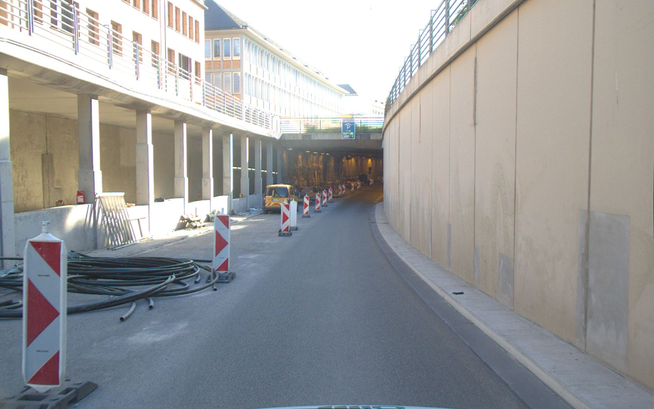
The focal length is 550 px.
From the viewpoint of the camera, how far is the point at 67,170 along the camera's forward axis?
22767mm

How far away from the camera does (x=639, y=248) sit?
14.7 ft

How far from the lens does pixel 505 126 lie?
25.4 feet

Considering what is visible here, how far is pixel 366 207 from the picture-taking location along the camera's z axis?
136 ft

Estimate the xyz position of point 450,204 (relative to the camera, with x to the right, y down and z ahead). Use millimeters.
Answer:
(2431, 60, 11324)

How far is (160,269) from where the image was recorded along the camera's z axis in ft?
32.6

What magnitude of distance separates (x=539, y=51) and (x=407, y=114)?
11.9 metres

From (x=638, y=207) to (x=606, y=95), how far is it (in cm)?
107

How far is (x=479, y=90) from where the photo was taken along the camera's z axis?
9043 mm

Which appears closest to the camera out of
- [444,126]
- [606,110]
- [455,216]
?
[606,110]

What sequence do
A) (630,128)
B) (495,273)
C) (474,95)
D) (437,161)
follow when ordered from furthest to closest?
(437,161) > (474,95) > (495,273) > (630,128)

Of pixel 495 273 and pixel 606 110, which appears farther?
pixel 495 273

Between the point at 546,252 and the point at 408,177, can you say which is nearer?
the point at 546,252

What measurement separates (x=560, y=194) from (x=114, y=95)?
13.2 meters

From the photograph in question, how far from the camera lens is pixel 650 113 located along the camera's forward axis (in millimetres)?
4289

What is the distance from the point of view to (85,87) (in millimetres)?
13742

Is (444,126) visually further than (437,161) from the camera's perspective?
No

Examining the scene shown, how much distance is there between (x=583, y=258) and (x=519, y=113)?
7.64 ft

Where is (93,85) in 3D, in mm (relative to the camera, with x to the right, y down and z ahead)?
(-6100, -2808, 14050)

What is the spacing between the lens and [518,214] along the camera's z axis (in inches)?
285

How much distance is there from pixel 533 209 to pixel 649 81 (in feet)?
8.50

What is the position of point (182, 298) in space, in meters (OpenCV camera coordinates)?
(-2.27, 1.41, 8.36)

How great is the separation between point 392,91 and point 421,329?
1983cm
